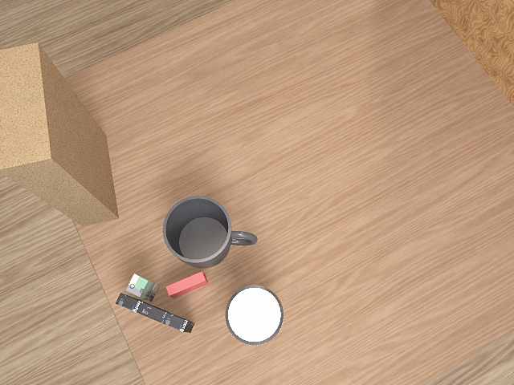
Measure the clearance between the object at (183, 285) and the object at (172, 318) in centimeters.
2.0 cm.

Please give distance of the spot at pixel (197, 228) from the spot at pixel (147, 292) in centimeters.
12.8 cm.

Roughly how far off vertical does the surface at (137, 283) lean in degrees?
90°.

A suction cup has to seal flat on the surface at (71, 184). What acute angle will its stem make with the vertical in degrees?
90°.

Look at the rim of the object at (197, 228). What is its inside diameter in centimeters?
8.6 cm.

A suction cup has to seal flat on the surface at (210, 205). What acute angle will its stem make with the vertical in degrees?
88°.

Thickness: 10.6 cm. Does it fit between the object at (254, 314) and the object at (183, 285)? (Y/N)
N.

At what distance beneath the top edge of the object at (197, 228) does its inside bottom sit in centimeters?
8.6 cm.

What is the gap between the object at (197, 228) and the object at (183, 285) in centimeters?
0.6 cm.

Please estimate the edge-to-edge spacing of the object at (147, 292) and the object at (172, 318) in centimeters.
0.4 cm.

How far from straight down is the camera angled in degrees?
17°.

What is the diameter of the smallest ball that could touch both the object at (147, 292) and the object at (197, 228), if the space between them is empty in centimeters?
4.8 cm.

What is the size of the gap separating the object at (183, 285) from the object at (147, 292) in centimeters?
1.7 cm.

